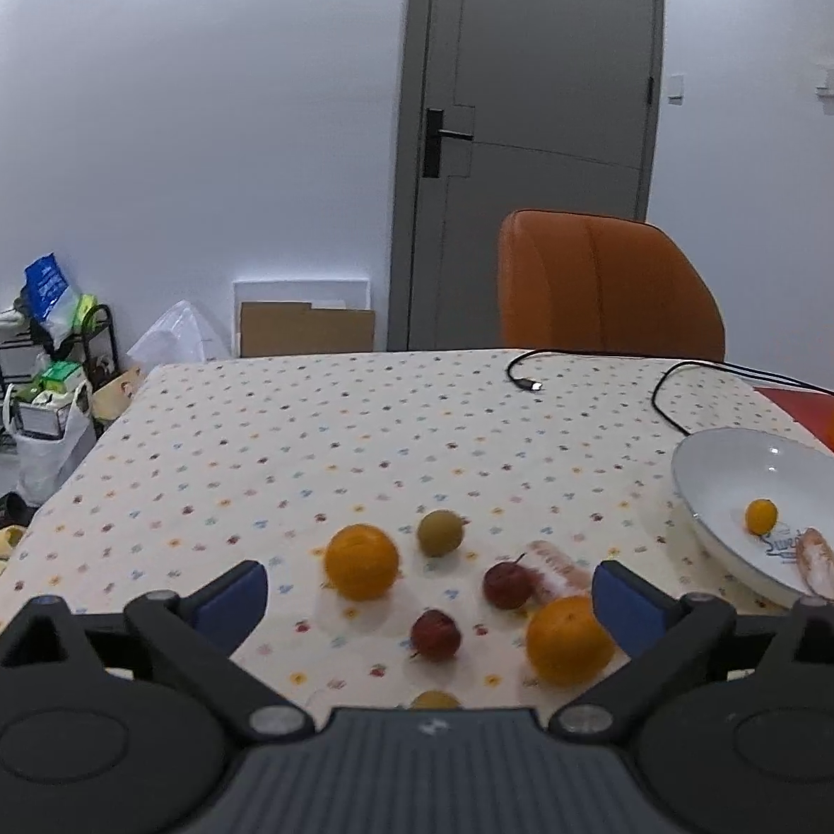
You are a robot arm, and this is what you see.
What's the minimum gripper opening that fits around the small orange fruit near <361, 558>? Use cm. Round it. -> 4 centimetres
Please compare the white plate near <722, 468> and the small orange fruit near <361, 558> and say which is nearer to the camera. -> the small orange fruit
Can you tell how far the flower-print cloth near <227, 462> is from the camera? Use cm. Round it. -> 37 centimetres
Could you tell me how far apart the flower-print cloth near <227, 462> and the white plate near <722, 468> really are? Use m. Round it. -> 0.37 metres
